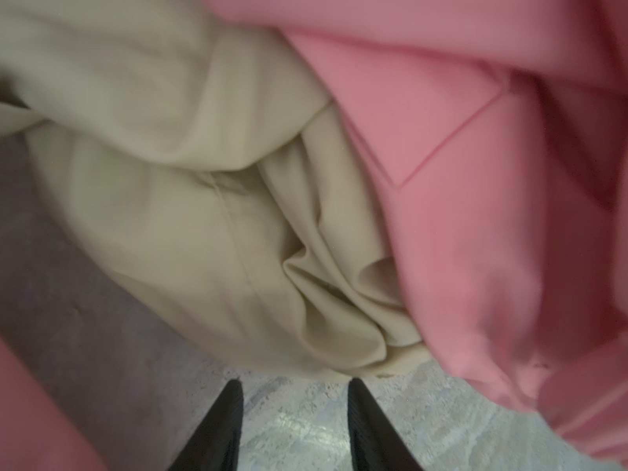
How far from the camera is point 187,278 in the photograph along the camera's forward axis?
0.255ft

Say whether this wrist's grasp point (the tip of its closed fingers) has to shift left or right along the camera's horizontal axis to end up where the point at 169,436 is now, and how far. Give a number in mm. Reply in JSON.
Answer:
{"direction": "left", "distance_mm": 52}

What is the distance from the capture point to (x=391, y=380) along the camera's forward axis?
0.15 metres

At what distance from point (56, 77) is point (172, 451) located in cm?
12.7

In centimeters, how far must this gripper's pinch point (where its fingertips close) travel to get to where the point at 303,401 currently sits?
4.1

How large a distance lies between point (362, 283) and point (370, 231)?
0.56 inches

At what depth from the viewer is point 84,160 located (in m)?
0.07

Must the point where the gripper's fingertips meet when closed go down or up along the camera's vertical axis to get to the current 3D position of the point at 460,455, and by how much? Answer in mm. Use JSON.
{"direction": "down", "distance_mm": 69}

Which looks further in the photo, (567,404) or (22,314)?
(22,314)

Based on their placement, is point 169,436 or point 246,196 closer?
point 246,196

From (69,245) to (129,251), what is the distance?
4.5 cm

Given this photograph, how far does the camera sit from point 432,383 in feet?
0.52

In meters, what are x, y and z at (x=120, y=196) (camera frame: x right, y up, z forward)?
(-0.058, 0.011, 0.076)

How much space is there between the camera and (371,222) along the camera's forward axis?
64 millimetres

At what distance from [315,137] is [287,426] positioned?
123 millimetres

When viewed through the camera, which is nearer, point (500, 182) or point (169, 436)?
point (500, 182)

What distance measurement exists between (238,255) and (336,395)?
0.10 metres

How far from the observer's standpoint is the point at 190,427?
0.11m

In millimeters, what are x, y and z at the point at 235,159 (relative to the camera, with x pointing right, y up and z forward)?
(-21, 18, 67)

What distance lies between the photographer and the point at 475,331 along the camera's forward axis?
7.8 cm

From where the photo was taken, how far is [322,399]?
0.13 m

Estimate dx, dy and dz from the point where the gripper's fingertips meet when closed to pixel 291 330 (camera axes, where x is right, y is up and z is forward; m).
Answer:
(0.000, 0.026, -0.015)

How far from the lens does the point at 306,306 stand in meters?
0.08

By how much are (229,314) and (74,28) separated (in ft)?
0.26

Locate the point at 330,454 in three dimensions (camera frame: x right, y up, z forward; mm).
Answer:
(8, -101, 129)
